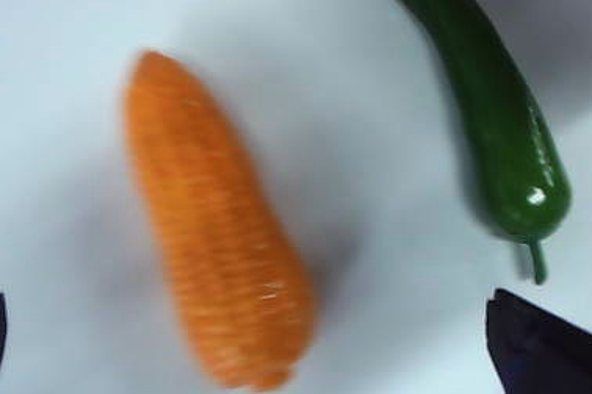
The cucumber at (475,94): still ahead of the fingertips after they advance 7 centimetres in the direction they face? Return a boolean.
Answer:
True
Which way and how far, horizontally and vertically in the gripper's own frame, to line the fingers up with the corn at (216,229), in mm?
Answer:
12 millimetres to the left, then 37 millimetres down.
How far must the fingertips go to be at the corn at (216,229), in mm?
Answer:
124 millimetres.
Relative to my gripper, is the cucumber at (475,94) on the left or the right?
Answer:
Right.
